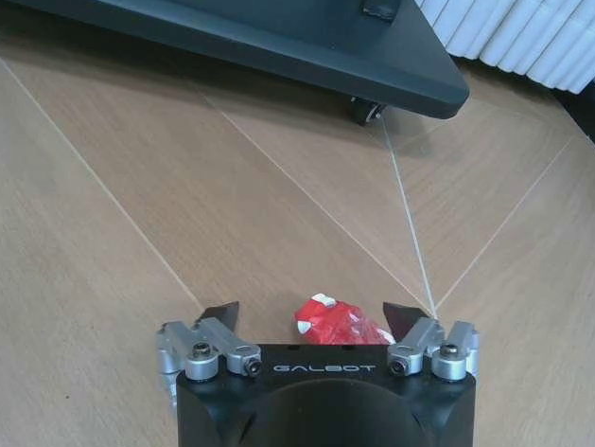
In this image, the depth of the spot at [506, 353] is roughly 30.8 centimetres.
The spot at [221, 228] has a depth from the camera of 29.3 centimetres.
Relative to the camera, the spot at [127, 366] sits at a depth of 21.0 centimetres.
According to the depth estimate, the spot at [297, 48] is 34.2 centimetres from the camera.
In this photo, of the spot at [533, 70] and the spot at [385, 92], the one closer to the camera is the spot at [385, 92].
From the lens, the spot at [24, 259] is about 22.8 centimetres away.
